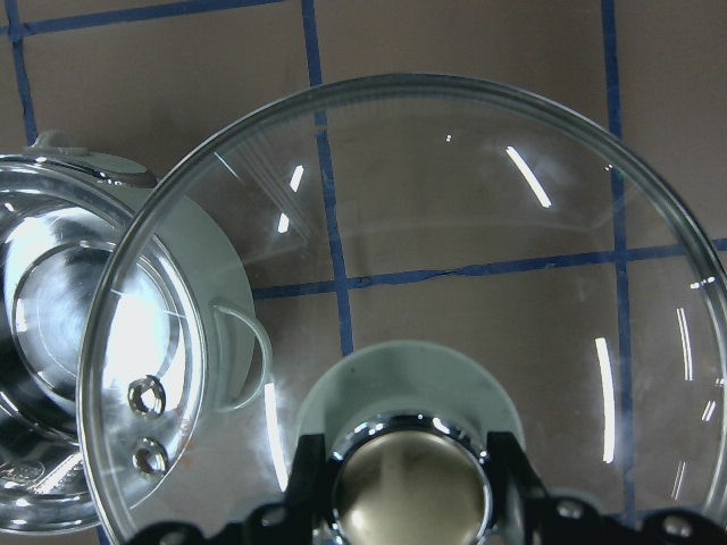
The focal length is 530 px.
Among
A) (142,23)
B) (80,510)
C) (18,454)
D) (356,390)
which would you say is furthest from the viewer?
(142,23)

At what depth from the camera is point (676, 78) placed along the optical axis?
0.417m

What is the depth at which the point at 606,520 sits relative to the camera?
0.356 feet

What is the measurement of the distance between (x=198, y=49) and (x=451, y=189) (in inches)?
9.20

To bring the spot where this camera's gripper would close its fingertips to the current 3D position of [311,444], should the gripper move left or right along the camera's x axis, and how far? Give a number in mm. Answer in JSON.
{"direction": "left", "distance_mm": 27}

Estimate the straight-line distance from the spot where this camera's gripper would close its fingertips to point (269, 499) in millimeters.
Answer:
234

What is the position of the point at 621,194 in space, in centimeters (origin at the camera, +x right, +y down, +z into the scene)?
(20.6, -6.1, 43.0)

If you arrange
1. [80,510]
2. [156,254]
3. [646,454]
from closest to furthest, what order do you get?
[156,254]
[80,510]
[646,454]

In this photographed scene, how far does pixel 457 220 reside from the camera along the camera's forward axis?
43.4cm

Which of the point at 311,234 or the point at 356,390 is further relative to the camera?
the point at 311,234

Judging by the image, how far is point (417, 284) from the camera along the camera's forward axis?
0.442 meters

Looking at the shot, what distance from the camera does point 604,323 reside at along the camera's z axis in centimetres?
44.3

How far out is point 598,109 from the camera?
1.381 ft

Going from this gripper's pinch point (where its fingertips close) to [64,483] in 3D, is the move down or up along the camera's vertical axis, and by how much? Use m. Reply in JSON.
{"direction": "down", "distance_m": 0.088}

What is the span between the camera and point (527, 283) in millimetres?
440

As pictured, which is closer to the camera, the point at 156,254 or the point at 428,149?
the point at 156,254

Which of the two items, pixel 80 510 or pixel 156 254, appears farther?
pixel 80 510

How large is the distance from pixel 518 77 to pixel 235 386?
0.320 m

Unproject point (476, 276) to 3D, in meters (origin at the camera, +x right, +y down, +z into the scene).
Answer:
(0.089, 0.006, 0.440)

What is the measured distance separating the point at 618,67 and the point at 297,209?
0.281 m

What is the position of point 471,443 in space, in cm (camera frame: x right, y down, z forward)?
(2.6, 4.5, 13.6)

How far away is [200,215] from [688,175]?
382 mm

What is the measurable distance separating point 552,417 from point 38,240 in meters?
0.438

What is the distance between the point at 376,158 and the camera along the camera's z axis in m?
0.422

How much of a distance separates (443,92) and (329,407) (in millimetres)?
116

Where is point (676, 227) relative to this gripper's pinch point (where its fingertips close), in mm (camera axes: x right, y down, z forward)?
(99, -75, 29)

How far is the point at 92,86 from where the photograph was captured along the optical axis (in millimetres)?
429
